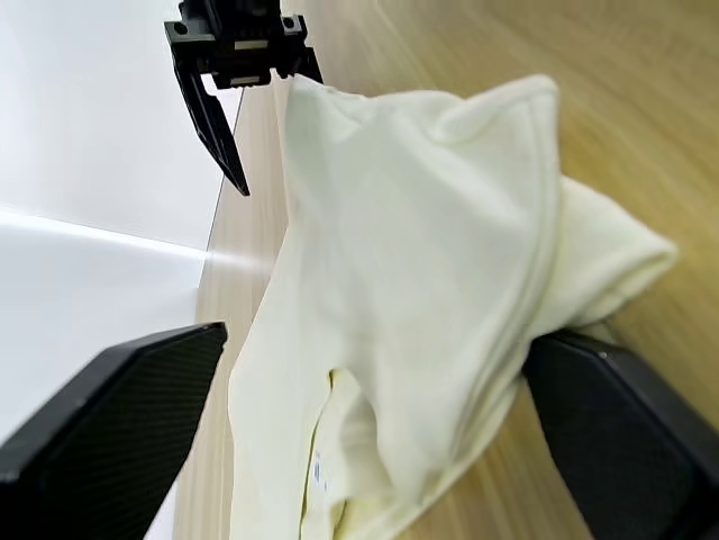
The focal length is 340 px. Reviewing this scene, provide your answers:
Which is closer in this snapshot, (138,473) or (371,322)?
(138,473)

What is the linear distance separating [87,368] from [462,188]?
95 millimetres

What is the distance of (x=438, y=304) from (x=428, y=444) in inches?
1.54

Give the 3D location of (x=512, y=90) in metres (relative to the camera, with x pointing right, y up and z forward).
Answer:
(0.039, 0.052, 0.089)

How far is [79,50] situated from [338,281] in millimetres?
757

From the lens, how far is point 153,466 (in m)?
0.068

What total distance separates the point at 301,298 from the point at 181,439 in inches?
6.97

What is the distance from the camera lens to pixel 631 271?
2.76 inches

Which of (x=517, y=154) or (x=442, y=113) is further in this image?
(x=442, y=113)

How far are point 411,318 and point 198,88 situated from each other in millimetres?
222

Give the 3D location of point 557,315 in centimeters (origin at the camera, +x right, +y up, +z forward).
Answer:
(4.2, -0.5, 7.4)

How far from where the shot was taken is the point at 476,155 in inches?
3.83

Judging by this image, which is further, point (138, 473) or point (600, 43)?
point (600, 43)

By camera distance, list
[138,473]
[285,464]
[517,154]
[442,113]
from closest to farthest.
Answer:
[138,473], [517,154], [442,113], [285,464]

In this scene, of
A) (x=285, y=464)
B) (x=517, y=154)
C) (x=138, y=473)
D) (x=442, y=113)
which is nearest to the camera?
(x=138, y=473)

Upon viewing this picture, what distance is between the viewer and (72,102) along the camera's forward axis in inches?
25.06

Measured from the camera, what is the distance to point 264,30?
22.5 cm

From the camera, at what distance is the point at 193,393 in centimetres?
8.2

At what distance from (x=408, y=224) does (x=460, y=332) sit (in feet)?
0.188

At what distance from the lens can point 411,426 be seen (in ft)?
0.323

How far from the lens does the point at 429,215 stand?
0.116 metres

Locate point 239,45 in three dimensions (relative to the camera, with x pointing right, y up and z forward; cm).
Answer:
(-8.2, 16.2, 22.4)

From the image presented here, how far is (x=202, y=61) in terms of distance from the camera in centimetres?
22.3
